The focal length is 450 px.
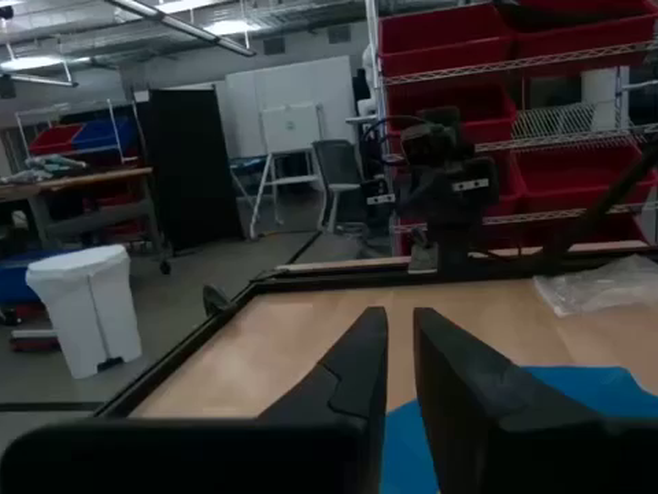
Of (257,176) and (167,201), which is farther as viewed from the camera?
(257,176)

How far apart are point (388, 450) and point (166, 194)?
444.2cm

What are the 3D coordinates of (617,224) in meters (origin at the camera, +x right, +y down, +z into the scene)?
(1.311, -0.103, 1.921)

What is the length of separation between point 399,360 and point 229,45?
5.262m

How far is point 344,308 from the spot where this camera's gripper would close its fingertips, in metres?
0.599

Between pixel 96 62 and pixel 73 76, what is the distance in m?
0.344

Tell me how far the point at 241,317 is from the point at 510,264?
452 mm

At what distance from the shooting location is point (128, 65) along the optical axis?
543.8 cm

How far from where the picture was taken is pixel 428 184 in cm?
54.8

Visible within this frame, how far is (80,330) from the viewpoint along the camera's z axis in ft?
7.560

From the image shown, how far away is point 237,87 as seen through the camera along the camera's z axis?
4.863 metres

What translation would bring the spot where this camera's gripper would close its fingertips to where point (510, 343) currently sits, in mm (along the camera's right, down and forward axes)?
(197, 94, 401)

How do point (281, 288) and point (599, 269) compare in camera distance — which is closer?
point (599, 269)

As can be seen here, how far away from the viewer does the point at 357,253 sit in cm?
354.7

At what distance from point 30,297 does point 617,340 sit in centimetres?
305.4

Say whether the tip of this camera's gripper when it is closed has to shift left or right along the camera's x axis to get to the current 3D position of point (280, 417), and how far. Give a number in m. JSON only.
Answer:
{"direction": "left", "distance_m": 0.024}

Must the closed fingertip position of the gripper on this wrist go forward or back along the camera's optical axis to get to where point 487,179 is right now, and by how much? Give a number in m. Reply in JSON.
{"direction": "forward", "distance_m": 0.434}

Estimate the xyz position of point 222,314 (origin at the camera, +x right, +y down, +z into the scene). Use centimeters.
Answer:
(-16.6, 10.7, 71.1)

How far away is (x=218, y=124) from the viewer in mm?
4736

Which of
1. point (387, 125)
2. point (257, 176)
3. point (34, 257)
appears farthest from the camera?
point (257, 176)

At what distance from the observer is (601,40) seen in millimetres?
1694

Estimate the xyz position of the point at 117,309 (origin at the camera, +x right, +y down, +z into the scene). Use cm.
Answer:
(-110.3, 32.7, 238.9)

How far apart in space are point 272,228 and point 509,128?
3.584 m

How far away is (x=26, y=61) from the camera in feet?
17.038

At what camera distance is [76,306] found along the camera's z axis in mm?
2257

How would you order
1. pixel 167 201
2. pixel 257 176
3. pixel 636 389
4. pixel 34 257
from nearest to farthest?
1. pixel 636 389
2. pixel 34 257
3. pixel 167 201
4. pixel 257 176

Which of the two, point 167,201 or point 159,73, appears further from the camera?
point 159,73
